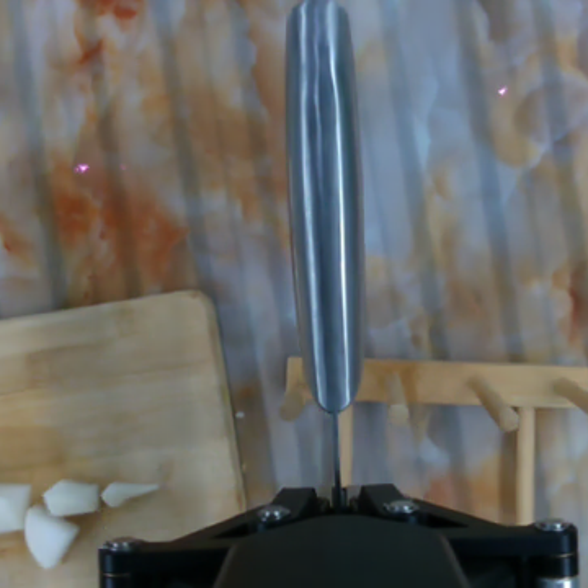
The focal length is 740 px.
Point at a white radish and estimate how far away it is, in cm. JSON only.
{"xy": [49, 531], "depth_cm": 37.7}
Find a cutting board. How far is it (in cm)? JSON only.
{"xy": [79, 394], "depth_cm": 39.2}
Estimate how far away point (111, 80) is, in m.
0.406
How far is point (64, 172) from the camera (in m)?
0.408
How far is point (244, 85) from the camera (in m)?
0.402
